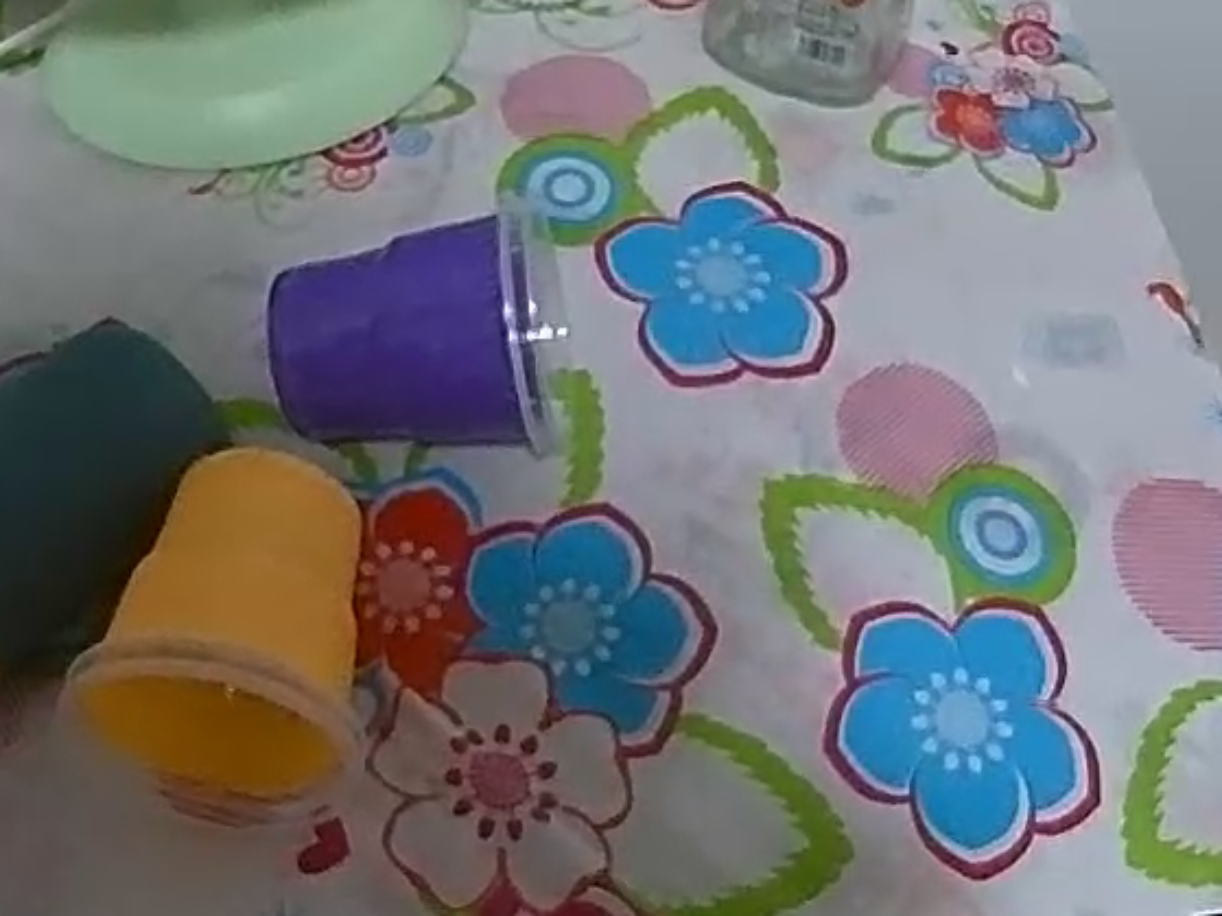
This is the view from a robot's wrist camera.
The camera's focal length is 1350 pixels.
Input: If a horizontal line swept up the image from its bottom edge, which would it touch first, the orange cup at (221,667) or the purple cup at (429,342)?
Output: the orange cup
Input: If the picture were rotated 90 degrees clockwise, would the purple cup at (429,342) appear above or below the orange cup at (221,667)?
Output: below
Input: With x increasing to the right across the image, is the x-coordinate of the purple cup at (429,342) greater than that of the orange cup at (221,667)?
Output: yes
Input: Viewed upside down, would the purple cup at (429,342) look lower in the photo than the orange cup at (221,667)?
Output: yes
